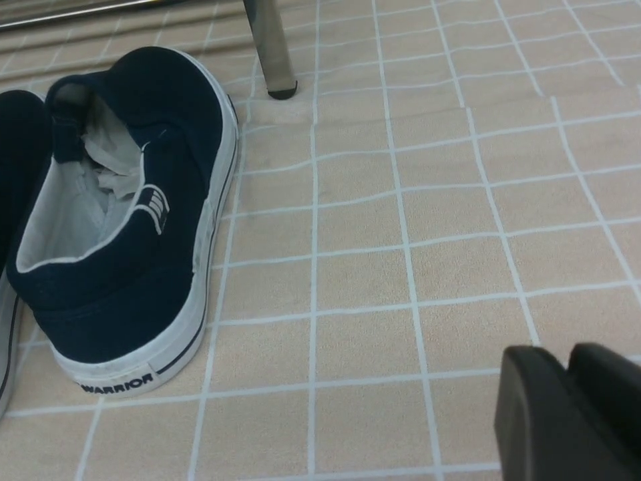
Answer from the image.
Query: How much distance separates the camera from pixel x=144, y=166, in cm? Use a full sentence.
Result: From the viewpoint of this photo, pixel x=144, y=166 is 30.3 cm away.
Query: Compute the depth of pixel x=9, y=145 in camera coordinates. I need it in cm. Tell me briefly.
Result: Pixel x=9, y=145 has a depth from the camera of 34.3 cm.
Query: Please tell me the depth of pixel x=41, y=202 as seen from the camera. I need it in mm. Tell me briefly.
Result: Pixel x=41, y=202 appears at a camera distance of 296 mm.
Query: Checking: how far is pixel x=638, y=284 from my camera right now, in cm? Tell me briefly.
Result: The camera is separated from pixel x=638, y=284 by 28.5 cm.
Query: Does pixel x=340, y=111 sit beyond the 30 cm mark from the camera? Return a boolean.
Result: True
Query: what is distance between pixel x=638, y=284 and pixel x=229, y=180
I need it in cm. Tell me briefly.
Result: The straight-line distance between pixel x=638, y=284 and pixel x=229, y=180 is 23.4 cm.
